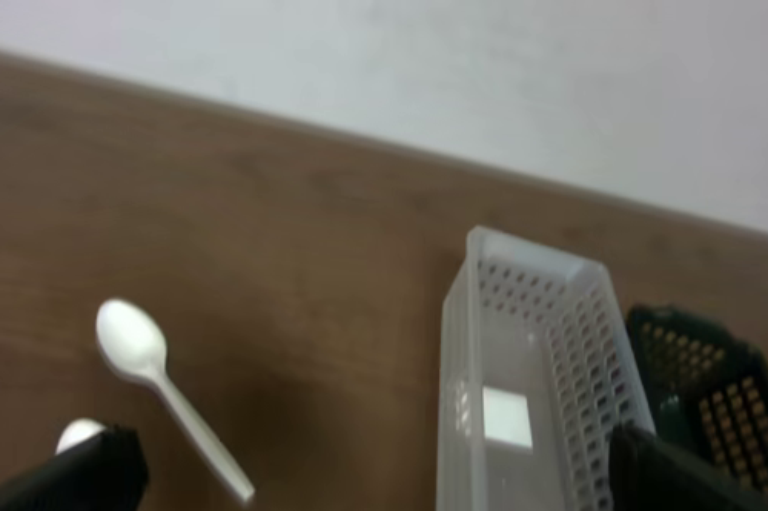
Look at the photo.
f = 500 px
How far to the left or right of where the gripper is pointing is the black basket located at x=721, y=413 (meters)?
right 0.297 m
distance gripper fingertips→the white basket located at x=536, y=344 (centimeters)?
39.9 cm
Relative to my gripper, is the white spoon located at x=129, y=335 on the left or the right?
left
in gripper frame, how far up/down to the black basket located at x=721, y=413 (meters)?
down 0.216 m
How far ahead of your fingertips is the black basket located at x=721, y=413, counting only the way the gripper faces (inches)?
10.0 in
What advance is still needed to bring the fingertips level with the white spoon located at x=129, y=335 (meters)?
0.222 m
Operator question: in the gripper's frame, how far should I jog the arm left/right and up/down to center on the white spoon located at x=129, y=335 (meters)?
left 0.168 m, down 0.117 m
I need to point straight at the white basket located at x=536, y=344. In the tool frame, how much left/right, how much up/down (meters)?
right 0.154 m, down 0.188 m
